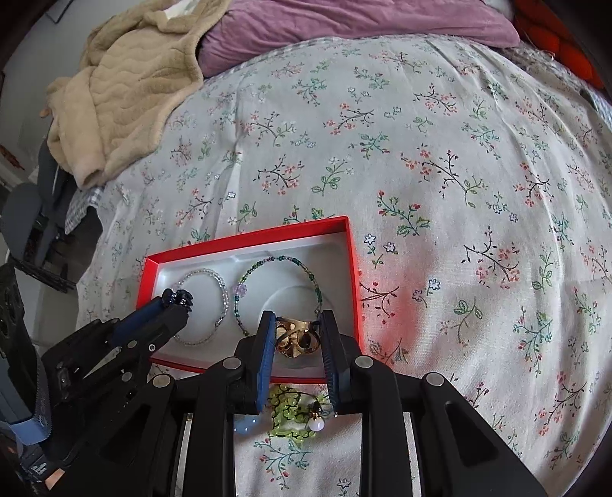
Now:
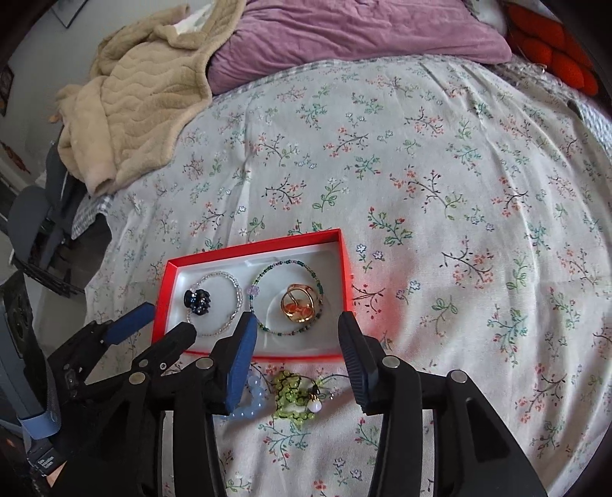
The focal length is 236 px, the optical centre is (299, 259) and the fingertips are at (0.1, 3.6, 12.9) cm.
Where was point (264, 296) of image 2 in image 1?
[254, 297]
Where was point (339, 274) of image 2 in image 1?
[346, 270]
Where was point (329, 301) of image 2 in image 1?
[331, 303]
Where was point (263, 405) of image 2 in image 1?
[258, 421]
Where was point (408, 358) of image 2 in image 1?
[426, 370]
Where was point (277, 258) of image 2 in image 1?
[270, 253]
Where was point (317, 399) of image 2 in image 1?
[319, 417]
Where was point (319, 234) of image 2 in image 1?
[320, 223]
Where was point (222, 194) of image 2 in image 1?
[209, 179]
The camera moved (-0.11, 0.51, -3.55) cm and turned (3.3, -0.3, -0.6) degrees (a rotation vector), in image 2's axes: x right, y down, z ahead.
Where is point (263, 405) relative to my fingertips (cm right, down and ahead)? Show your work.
Same point in image 1: (258, 421)
Lens distortion: too large to triangulate
Depth by eye ≈ 18.2 cm
Right of the camera ≈ -3.3 cm
Down from the camera ≈ 13.2 cm
From the fingertips = (right, down, depth) − fingertips = (-3.3, 13.2, 18.2) − (0.1, 3.6, 12.9) = (-3.4, 9.6, 5.3) cm
Would closing now pinch that exact spot? no
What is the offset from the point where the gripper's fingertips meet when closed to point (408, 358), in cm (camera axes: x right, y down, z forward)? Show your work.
Same point in image 1: (426, 370)
Lens distortion: too large to triangulate
Depth by eye ≈ 15.6 cm
Right of the camera ≈ 8.3 cm
Down from the camera ≈ 7.6 cm
From the fingertips = (right, down, depth) − fingertips = (8.3, 7.6, 15.6) − (0.1, 3.6, 12.9) = (8.2, 4.0, 2.7) cm
Would closing now pinch that exact spot? no
